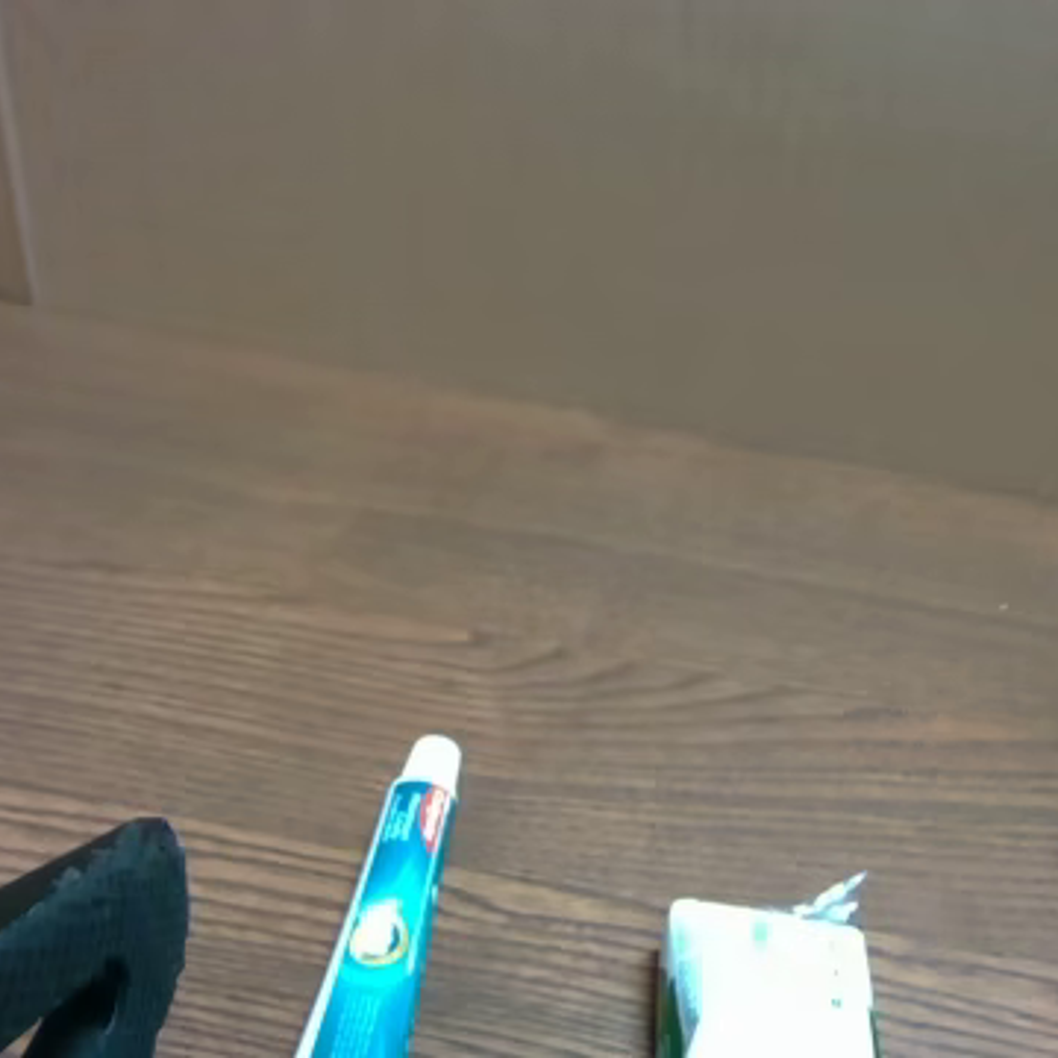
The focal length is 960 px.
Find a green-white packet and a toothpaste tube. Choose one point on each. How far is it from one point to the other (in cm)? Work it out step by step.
Green-white packet: pixel (762, 994), depth ≈ 24.6 cm
Toothpaste tube: pixel (415, 833), depth ≈ 28.1 cm
Difference across the image ≈ 10.3 cm
Depth difference = 28.1 − 24.6 = 3.5 cm
Total distance = √(difference across the image² + depth difference²) = √(10.3² + 3.5²) = 10.9 cm
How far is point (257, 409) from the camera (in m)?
0.55
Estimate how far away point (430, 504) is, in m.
0.49
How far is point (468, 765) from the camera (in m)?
0.34
